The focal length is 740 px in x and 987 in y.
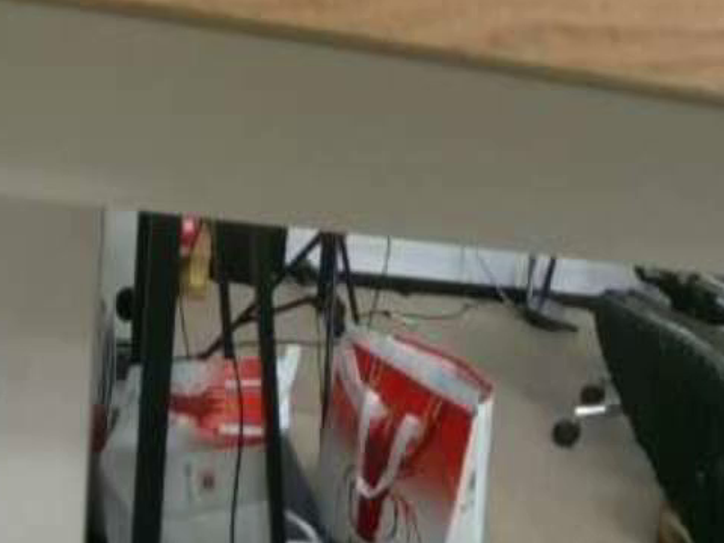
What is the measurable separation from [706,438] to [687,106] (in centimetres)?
10.3

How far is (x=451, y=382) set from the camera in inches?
50.52

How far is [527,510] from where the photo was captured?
67.42 inches

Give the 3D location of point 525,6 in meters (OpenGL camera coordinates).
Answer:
(0.032, 0.040, -0.157)

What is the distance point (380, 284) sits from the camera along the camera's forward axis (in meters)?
3.101

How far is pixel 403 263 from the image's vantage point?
310.6cm

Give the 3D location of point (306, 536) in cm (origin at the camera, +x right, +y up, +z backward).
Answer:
(-9.5, -33.3, -123.1)

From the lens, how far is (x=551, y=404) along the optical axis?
2.330 m

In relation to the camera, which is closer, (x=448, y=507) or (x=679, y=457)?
(x=679, y=457)

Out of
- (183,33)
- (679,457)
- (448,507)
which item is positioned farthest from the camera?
(448,507)

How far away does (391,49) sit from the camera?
0.499 feet

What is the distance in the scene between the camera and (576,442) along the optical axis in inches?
83.19

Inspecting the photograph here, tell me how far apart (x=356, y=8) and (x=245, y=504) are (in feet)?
3.129

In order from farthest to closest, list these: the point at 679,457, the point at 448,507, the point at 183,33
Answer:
the point at 448,507, the point at 183,33, the point at 679,457

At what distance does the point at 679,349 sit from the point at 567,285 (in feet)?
11.045

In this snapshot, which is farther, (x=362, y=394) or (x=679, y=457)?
(x=362, y=394)

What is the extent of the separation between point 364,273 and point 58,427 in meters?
2.286

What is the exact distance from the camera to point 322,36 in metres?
0.146

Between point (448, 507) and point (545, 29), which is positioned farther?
point (448, 507)

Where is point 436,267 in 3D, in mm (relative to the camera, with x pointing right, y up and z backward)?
(291, 8, -3153)

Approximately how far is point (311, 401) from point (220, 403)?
2.811 feet

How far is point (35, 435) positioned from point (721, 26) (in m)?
0.768

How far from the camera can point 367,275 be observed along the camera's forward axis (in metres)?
3.063
